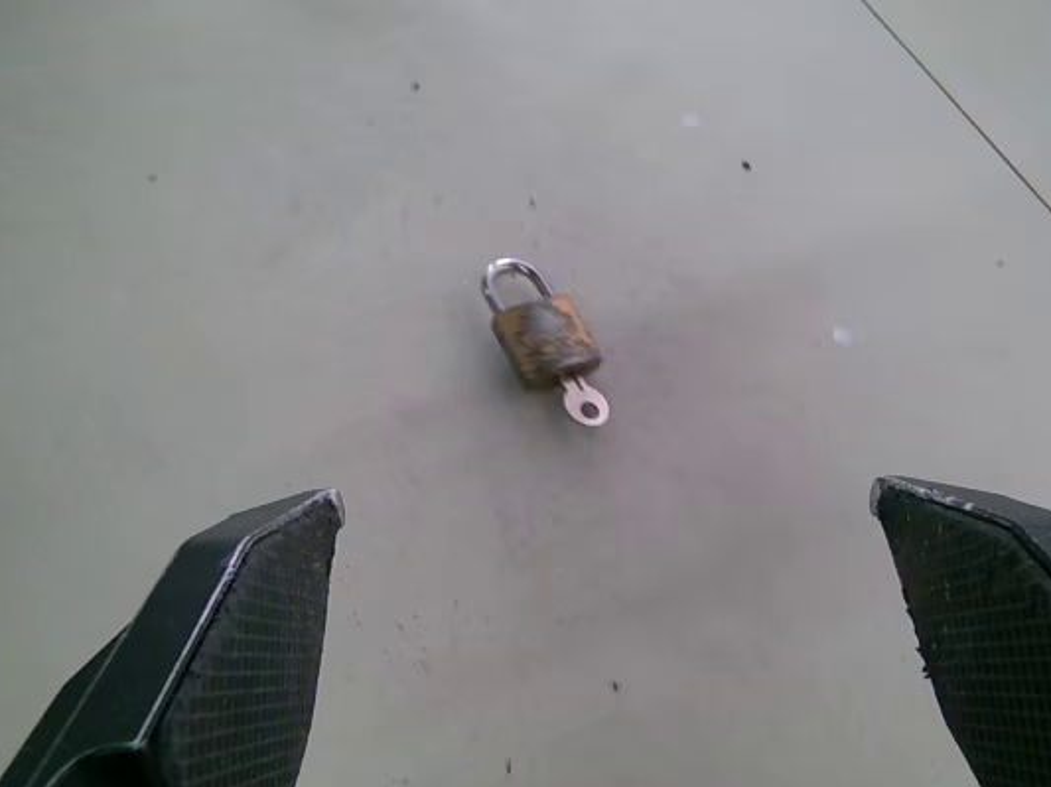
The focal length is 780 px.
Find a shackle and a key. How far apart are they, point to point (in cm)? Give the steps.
Shackle: at (507, 279), depth ≈ 24.0 cm
Key: at (588, 401), depth ≈ 21.8 cm
Gap in the image plane ≈ 4.6 cm
Depth gap = 24.0 - 21.8 = 2.2 cm
Total distance = sqrt(gap in the image plane^2 + depth gap^2) = sqrt(4.6^2 + 2.2^2) = 5.1 cm
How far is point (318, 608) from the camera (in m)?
0.094
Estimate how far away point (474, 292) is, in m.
0.236
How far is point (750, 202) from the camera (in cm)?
26.0
